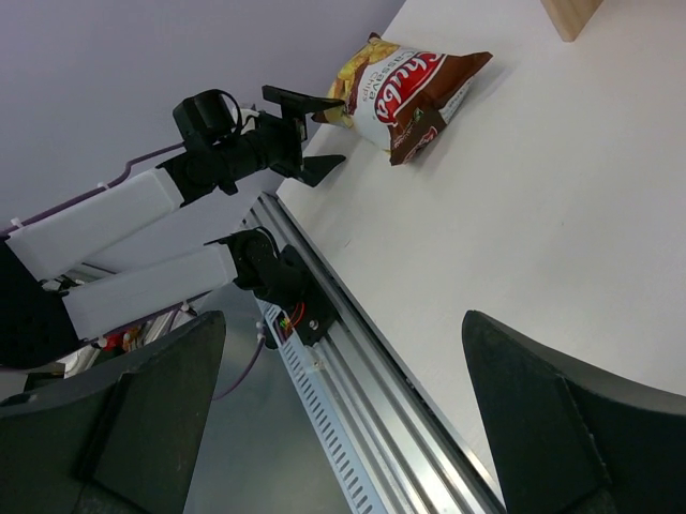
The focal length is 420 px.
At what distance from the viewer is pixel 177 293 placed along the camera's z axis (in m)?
0.500

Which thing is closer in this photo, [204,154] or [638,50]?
[638,50]

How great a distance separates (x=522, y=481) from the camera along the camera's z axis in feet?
0.323

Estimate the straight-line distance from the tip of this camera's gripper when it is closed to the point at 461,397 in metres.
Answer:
0.305

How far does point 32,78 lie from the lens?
0.626 m

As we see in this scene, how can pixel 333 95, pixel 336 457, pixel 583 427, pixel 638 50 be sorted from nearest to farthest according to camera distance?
1. pixel 583 427
2. pixel 638 50
3. pixel 336 457
4. pixel 333 95

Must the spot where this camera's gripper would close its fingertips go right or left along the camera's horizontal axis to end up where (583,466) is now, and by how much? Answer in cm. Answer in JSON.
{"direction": "right", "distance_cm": 4.3}

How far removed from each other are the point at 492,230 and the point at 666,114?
0.179m

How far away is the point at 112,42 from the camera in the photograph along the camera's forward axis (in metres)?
0.640

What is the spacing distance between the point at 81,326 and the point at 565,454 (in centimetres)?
46.7

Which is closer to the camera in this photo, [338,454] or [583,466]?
[583,466]

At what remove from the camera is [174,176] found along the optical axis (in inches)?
19.73

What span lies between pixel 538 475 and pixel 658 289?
0.309 metres

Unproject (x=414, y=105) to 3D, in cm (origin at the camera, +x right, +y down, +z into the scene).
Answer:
(8.3, -19.4, 52.0)

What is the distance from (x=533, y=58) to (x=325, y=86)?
42.7 centimetres

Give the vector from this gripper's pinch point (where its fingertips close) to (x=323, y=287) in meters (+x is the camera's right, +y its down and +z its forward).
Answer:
(-0.033, 0.019, 0.465)

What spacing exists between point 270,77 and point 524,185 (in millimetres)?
525

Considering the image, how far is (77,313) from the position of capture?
0.423 m

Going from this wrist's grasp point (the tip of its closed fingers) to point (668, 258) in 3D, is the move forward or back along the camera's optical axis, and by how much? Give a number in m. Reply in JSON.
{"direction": "forward", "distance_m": 0.176}

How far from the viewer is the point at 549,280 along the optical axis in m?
0.387

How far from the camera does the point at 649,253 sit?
336 millimetres

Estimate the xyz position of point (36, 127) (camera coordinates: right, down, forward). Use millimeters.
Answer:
(-493, -212, 658)

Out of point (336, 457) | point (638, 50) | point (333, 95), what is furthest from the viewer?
point (333, 95)

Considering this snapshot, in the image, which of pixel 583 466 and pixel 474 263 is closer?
pixel 583 466

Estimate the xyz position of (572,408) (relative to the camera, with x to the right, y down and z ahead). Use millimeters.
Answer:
(41, 27, 76)

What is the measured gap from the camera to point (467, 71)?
50.6 centimetres

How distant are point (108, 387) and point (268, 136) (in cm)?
55.6
